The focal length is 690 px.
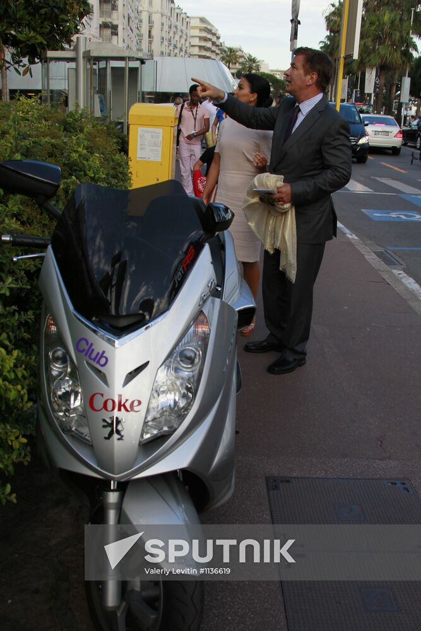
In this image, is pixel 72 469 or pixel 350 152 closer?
pixel 72 469

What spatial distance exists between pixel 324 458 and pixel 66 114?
12.3 feet

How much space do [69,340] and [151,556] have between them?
709 millimetres

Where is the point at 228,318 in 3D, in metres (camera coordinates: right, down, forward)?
(0.07, 0.01, 2.51)

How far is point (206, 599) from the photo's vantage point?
8.83 ft

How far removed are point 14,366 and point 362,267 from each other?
622 cm

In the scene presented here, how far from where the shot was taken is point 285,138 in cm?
459

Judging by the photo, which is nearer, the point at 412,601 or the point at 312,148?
the point at 412,601

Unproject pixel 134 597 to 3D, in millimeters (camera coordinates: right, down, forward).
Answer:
(-242, 902, 2189)

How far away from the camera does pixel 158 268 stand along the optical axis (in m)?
2.20

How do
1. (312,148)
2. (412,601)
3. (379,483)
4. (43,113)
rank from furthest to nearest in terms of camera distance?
1. (43,113)
2. (312,148)
3. (379,483)
4. (412,601)

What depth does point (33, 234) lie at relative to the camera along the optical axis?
3207mm

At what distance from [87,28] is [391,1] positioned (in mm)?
24778

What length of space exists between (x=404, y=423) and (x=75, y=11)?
551 cm

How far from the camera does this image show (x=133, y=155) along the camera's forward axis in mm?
9797

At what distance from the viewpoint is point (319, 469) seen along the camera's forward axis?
3652 millimetres

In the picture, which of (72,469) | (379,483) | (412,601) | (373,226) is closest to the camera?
(72,469)

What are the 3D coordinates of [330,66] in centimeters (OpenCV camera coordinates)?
(78, -163, 448)

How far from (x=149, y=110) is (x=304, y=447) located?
6904 mm

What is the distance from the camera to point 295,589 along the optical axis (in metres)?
2.77

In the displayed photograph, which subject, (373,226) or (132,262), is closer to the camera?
(132,262)

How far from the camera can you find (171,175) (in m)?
10.2

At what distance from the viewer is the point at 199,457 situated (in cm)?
219
